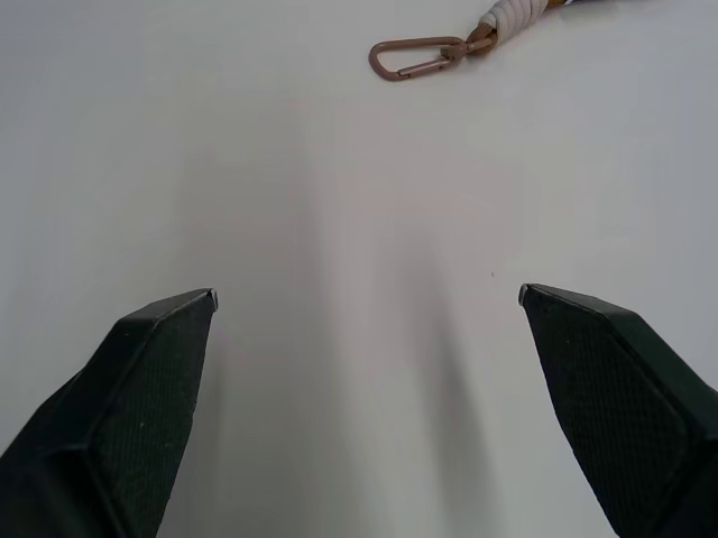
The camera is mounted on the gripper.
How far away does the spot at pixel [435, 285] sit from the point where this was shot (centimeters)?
About 15.3 cm from the camera.
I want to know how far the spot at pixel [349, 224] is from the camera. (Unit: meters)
It's about 0.162 m away.
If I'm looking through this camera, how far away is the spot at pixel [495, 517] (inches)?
Approximately 5.0 in.
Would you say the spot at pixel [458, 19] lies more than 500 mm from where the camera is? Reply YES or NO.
NO
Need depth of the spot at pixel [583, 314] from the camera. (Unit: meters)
That's 0.077 m.
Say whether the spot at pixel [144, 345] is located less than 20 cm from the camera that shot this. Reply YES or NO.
YES
